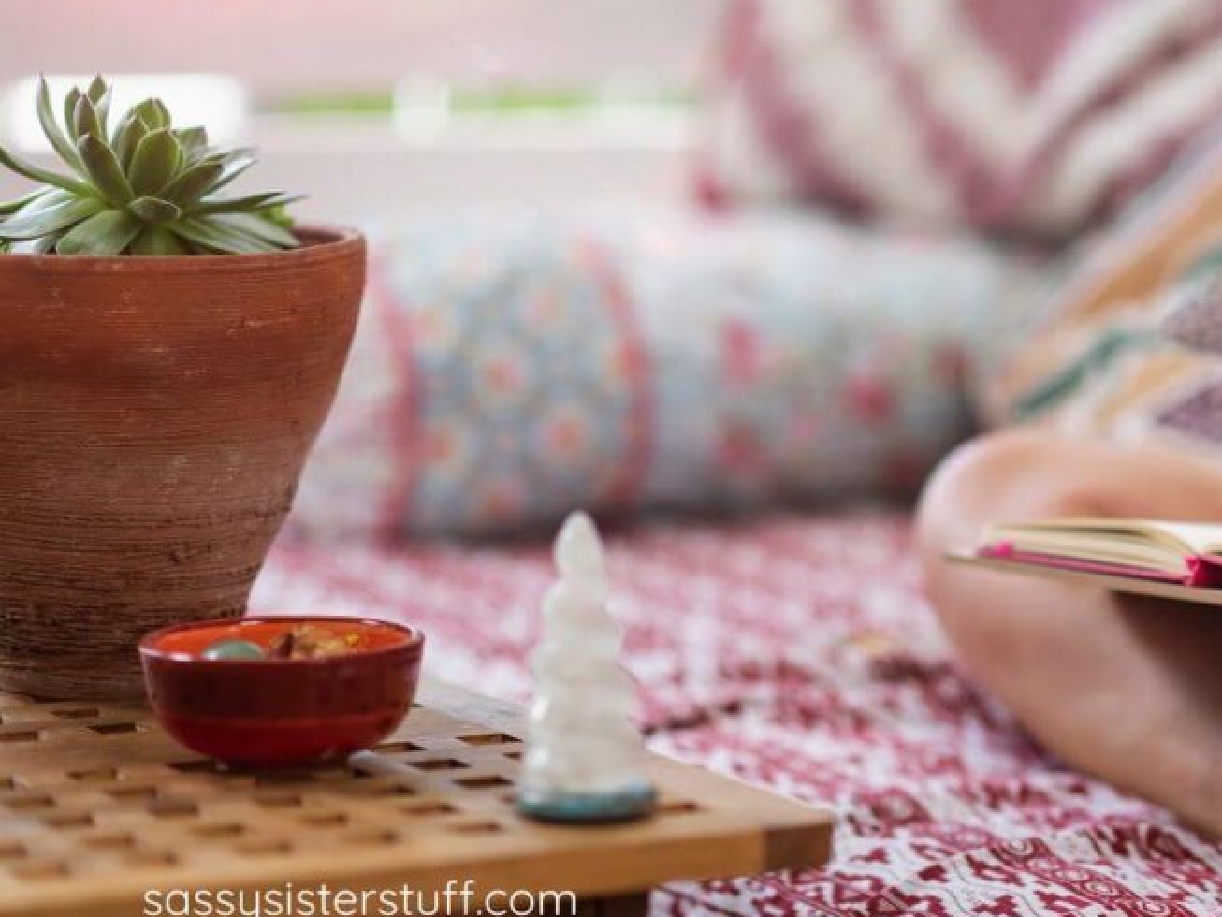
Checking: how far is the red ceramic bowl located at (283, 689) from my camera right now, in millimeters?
1375 mm
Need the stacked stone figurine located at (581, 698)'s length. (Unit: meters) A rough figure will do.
0.11 m
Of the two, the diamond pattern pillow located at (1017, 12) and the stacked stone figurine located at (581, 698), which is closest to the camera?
the stacked stone figurine
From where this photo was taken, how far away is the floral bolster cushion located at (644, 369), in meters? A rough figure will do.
2.54 m
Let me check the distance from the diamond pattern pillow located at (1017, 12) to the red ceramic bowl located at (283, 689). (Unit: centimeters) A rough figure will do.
155 cm
